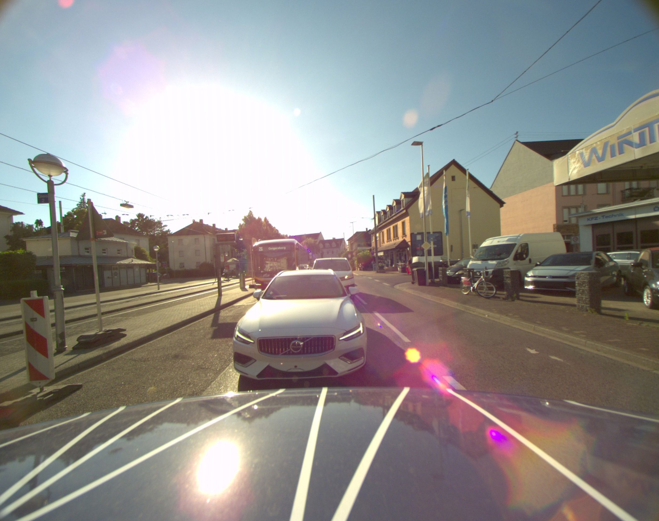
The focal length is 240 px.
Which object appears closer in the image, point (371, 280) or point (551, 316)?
point (551, 316)

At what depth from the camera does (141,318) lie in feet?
29.2

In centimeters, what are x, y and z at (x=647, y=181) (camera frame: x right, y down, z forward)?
(972, -239, 766)

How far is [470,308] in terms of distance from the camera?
26.0 feet

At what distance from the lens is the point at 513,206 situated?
36.3 meters

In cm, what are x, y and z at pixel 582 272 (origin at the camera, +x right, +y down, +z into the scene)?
(847, 41, 827)

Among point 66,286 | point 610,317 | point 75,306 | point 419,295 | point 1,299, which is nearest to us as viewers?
point 610,317

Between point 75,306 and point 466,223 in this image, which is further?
point 466,223

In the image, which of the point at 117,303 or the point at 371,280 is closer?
the point at 117,303

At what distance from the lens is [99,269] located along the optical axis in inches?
976

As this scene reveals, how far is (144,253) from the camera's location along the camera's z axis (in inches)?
2164

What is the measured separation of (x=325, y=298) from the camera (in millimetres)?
5178

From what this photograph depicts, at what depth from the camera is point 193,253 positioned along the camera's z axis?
191ft

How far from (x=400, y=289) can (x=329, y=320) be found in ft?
40.5

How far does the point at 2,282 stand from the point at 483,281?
32.2m

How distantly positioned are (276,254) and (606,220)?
68.0 feet

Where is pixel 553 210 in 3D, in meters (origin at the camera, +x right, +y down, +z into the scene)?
(27.24, -6.05, 30.13)

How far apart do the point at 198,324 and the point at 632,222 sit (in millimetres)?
23435

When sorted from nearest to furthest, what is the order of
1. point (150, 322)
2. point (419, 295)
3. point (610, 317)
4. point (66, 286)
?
point (610, 317), point (150, 322), point (419, 295), point (66, 286)

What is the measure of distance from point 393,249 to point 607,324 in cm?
2983

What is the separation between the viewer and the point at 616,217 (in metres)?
15.2

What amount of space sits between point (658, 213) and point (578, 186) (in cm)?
1148

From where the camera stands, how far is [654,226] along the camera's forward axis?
13717 millimetres
